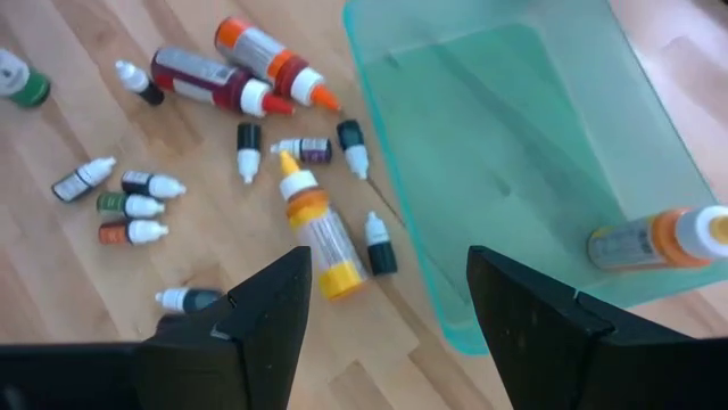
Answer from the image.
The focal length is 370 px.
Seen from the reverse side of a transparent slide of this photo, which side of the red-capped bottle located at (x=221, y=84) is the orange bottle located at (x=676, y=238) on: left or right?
left
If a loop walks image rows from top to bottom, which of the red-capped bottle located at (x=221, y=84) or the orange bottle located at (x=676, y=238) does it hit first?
the red-capped bottle
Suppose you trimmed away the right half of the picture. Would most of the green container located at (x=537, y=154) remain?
no
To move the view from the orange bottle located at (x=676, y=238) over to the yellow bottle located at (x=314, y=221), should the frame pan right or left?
left
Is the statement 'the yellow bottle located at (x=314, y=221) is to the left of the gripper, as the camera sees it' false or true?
true
